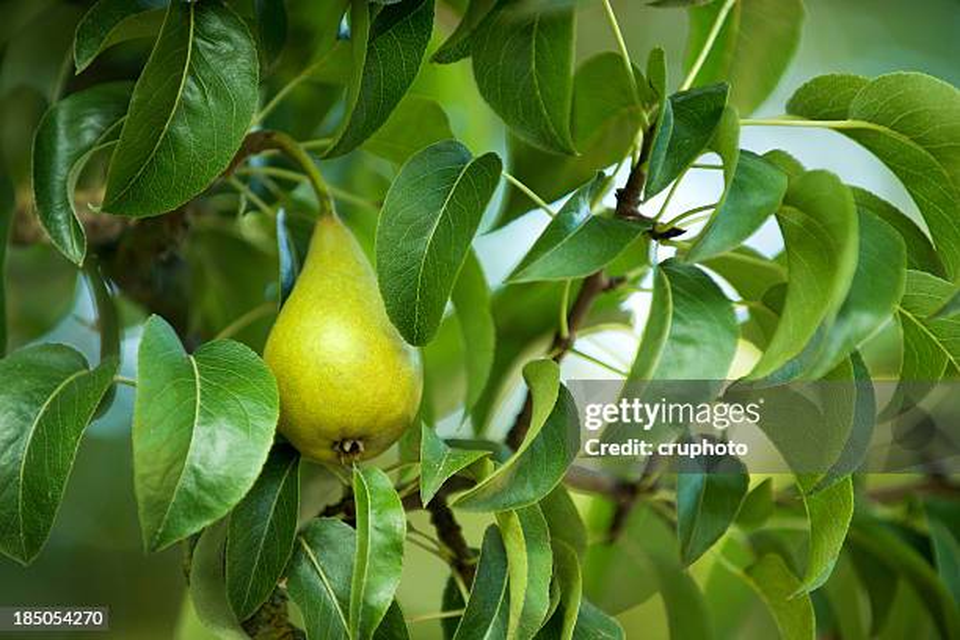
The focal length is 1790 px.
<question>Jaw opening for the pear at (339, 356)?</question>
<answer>Roughly 5.3cm.</answer>
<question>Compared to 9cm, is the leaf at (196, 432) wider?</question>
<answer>Nope.</answer>
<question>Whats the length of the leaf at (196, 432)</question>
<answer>Roughly 6.5cm.</answer>
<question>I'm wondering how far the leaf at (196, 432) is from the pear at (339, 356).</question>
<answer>Roughly 7.7cm.</answer>
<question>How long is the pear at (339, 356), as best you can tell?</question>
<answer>Roughly 8.8cm.</answer>
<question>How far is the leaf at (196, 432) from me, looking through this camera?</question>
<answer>Roughly 57.0cm.</answer>
